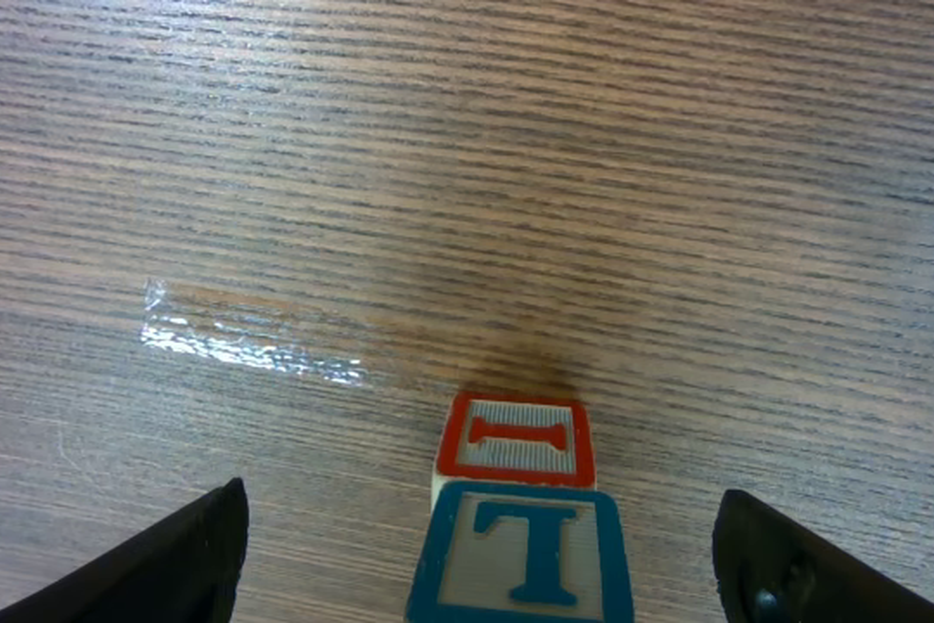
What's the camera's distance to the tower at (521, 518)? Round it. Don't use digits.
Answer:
nine centimetres
